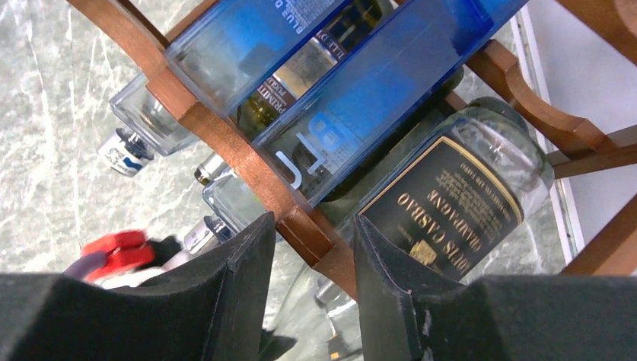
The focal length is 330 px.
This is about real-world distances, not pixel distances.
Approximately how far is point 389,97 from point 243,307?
174 millimetres

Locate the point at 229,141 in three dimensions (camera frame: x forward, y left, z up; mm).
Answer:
(173, 46, 21)

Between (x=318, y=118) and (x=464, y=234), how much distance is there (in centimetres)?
11.6

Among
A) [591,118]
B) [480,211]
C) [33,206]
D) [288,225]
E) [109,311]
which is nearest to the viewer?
[109,311]

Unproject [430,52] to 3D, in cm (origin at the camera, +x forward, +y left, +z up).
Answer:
(22.5, -7.7, 8.9)

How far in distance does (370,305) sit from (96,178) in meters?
0.473

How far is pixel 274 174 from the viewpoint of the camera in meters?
0.172

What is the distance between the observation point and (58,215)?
43.8 centimetres

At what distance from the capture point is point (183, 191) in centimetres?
42.9

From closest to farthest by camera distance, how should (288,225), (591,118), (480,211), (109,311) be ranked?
(109,311) < (288,225) < (480,211) < (591,118)

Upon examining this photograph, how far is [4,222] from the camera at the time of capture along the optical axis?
44.2 cm

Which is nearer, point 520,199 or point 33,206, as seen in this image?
point 520,199

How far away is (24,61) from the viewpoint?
18.47 inches

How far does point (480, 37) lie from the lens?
0.230 metres

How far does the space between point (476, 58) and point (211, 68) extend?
217 mm

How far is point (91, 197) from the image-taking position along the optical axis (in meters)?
0.437

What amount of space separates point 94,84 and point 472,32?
0.477m

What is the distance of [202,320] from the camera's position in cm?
6.4

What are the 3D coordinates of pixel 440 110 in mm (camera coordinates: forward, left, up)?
(374, -139, 81)

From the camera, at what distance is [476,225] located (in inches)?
7.18

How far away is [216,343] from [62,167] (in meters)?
0.497
